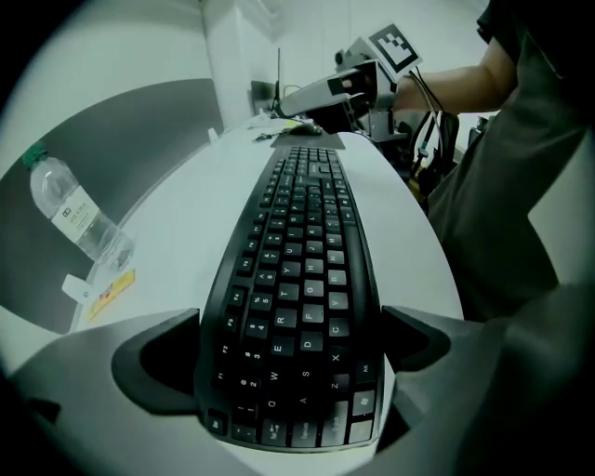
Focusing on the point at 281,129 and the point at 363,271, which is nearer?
the point at 363,271

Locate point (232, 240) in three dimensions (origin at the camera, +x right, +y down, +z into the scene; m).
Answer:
(-0.059, 0.002, 0.122)

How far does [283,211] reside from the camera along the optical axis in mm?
135

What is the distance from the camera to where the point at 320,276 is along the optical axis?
0.349ft

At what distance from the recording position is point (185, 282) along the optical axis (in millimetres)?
128

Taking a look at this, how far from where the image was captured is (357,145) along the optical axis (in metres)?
0.358

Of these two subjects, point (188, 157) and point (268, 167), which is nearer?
point (268, 167)

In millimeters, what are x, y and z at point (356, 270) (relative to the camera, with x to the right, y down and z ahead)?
(48, 26, 108)

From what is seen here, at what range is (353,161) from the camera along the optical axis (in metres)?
0.284

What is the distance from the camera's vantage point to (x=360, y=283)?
4.07 inches

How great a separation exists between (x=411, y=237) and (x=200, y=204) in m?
0.321

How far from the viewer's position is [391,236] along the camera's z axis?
15.6cm

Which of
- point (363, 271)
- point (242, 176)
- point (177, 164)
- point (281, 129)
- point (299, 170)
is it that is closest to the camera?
point (363, 271)

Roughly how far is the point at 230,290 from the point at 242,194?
16.4cm

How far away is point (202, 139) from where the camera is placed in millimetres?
379

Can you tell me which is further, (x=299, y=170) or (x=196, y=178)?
(x=196, y=178)

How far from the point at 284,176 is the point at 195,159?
0.379m

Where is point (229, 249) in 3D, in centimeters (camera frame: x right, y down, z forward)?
(-6.1, 1.0, 11.8)

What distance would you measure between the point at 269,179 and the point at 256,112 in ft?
3.316

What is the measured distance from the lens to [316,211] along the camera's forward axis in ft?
0.448

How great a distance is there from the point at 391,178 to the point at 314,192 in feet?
0.690

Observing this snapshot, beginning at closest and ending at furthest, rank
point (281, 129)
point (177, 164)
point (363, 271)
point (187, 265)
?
point (363, 271)
point (187, 265)
point (177, 164)
point (281, 129)

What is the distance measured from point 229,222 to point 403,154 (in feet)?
4.445
